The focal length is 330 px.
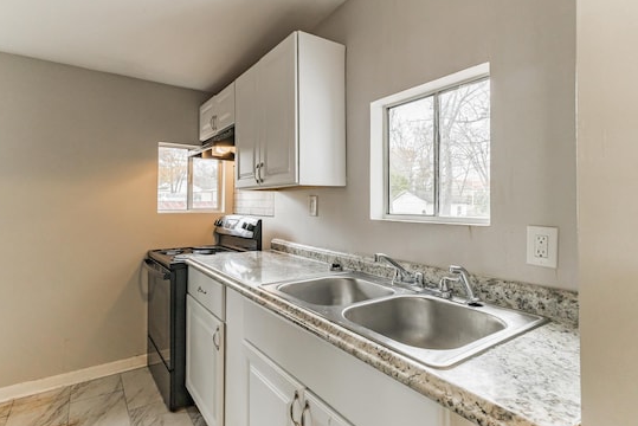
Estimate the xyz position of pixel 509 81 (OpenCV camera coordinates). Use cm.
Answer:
(63, -44, 115)

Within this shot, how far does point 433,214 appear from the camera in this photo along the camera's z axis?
1.48 meters

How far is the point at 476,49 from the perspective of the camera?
1246 millimetres

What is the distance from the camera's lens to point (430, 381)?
68 cm

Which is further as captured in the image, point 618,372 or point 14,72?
point 14,72

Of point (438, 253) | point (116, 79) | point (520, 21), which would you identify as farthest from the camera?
point (116, 79)

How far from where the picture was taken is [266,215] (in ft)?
8.45

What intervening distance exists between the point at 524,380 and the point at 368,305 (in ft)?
1.85

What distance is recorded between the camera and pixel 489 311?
1.10m

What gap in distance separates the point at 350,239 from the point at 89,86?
7.48ft

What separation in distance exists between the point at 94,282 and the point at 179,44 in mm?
1842

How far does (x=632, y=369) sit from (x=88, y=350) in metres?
3.02

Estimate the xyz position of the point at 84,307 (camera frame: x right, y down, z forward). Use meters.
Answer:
(-1.76, 0.71, 2.40)

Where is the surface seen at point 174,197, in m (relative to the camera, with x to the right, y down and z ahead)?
(-1.28, -0.14, 2.87)

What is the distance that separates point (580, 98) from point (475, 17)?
97 cm

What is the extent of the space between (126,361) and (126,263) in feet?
2.55

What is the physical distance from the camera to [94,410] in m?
2.05

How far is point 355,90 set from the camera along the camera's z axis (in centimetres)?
174

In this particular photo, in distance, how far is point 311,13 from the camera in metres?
1.89

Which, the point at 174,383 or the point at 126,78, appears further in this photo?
the point at 126,78

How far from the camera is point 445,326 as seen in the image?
121 centimetres

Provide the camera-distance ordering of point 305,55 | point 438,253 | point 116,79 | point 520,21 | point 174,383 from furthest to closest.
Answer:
point 116,79 → point 174,383 → point 305,55 → point 438,253 → point 520,21
